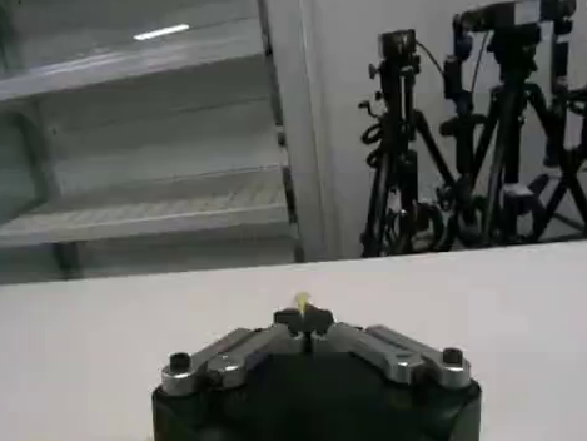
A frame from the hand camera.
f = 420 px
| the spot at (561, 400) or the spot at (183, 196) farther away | the spot at (183, 196) |
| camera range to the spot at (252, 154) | 1321 millimeters |
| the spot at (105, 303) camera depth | 503 millimeters |
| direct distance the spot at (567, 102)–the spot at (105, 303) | 1121 millimeters |
